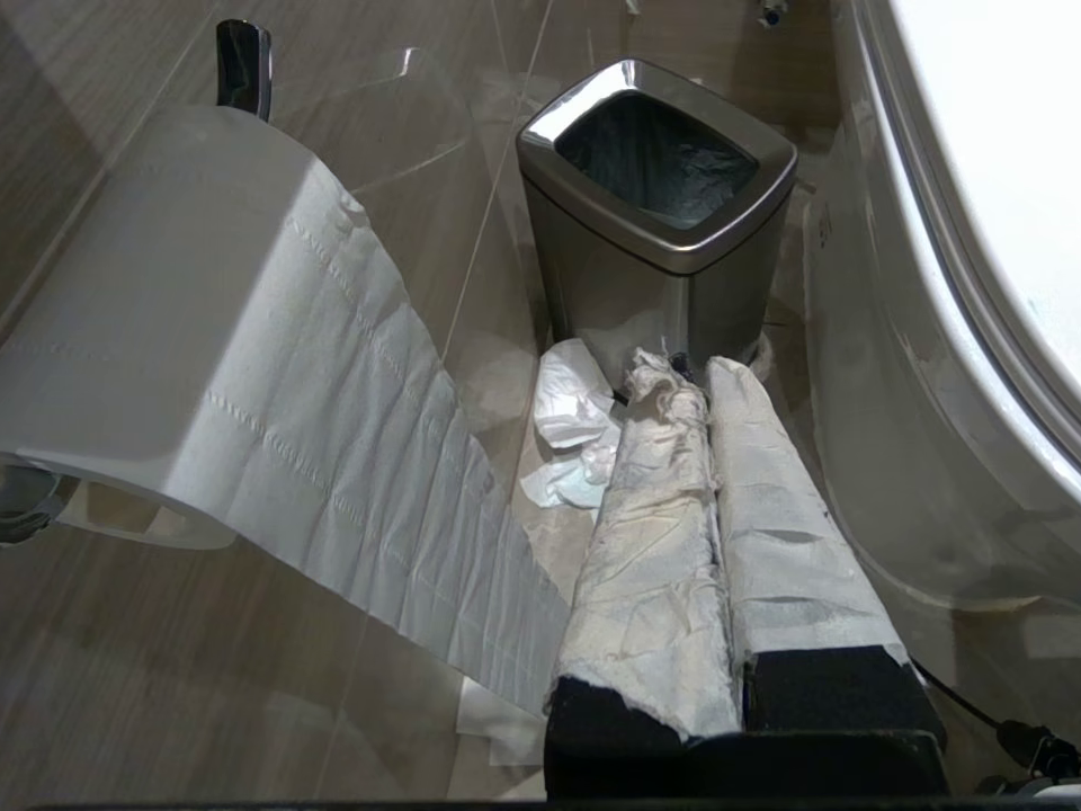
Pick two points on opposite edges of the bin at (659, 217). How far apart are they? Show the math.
Physical span ≈ 24.5 cm
Edge pixels: (536, 242), (790, 191)
Span in pixels = √((790 − 536)² + (242 − 191)²) = 259 px
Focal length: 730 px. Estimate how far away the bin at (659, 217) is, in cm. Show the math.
Distance = focal length × physical span / span in pixels = 730 × 24.5 / 259 = 69.1 cm
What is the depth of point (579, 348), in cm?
84.0
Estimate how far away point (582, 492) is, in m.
0.794
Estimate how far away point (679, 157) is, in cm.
72.8
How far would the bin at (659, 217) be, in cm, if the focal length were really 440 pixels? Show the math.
Distance = focal length × physical span / span in pixels = 440 × 24.5 / 259 = 41.6 cm
